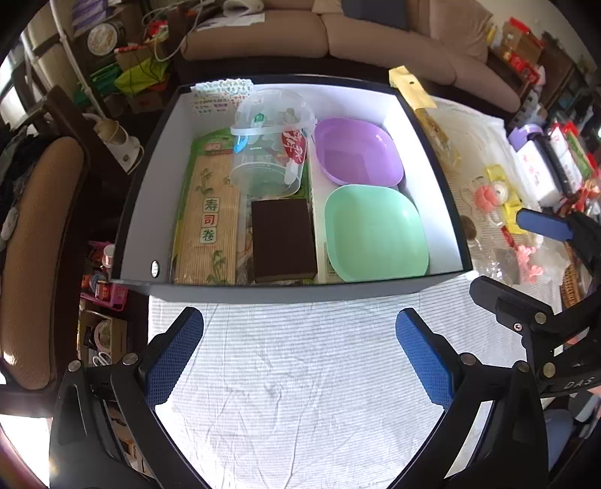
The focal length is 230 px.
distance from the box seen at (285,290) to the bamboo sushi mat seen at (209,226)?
16.3 cm
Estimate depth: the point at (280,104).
24.5 cm
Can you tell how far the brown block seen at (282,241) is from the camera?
25.9 cm
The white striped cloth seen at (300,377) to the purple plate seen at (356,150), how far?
31.0 cm
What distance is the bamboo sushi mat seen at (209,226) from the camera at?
28.2 cm
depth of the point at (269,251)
25.4 cm
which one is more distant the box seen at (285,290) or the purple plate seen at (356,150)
The purple plate
